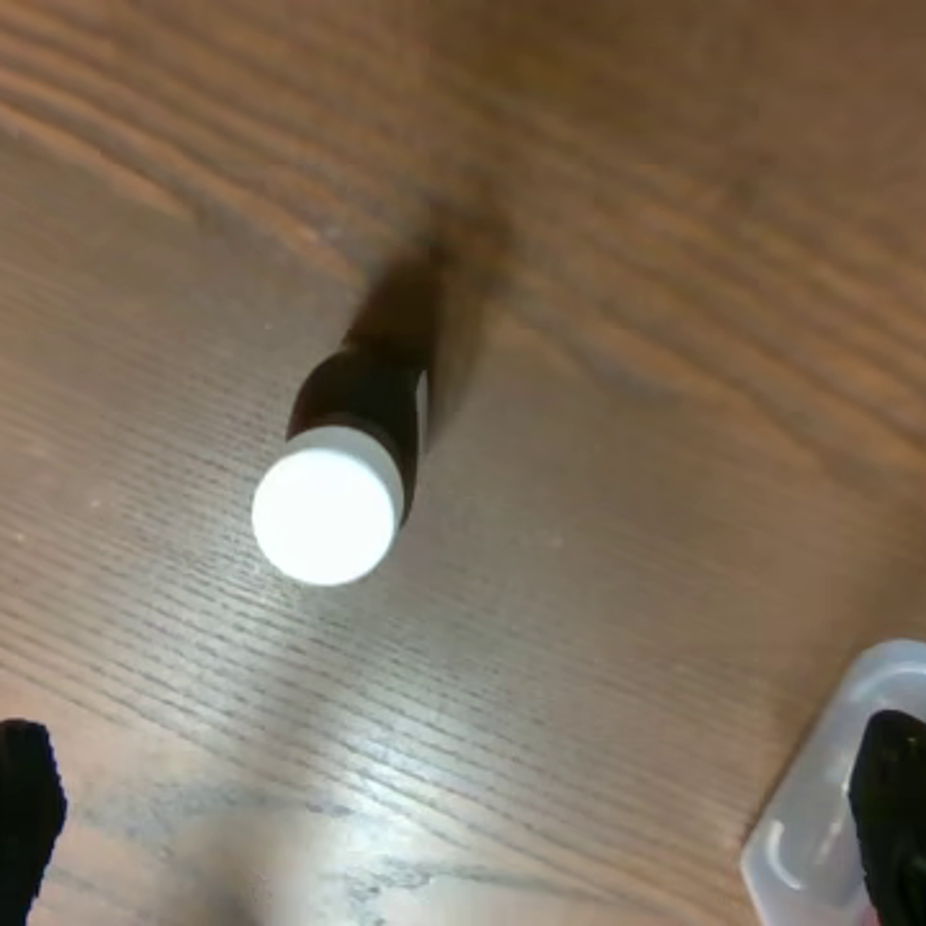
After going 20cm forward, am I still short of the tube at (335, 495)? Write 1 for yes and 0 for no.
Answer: 0
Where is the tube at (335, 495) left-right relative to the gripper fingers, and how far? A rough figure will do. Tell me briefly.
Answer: Best guess: 2cm to the left.
